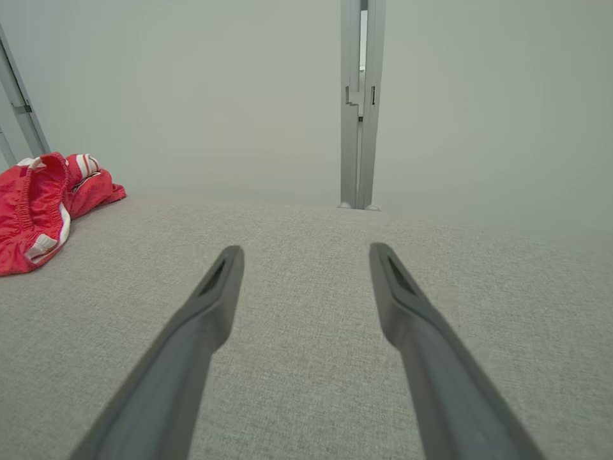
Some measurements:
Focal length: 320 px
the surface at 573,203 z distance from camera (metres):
0.628
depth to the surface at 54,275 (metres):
0.333
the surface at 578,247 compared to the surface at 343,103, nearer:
surface at 578,247
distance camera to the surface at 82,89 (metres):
0.846
